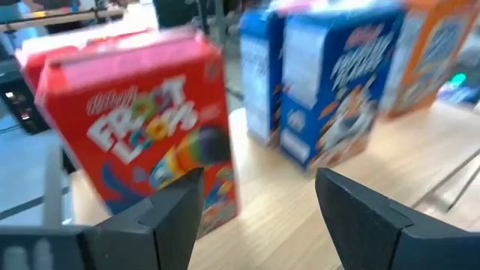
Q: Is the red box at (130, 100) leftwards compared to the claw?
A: Yes.
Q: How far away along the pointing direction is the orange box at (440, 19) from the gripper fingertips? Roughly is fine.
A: About 13 cm.
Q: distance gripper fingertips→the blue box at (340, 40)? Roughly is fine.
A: About 10 cm.
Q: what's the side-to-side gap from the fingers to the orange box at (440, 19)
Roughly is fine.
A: 16 cm right.
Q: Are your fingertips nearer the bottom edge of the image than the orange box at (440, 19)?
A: Yes.
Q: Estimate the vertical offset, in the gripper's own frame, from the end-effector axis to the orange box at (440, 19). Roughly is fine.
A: 8 cm up.
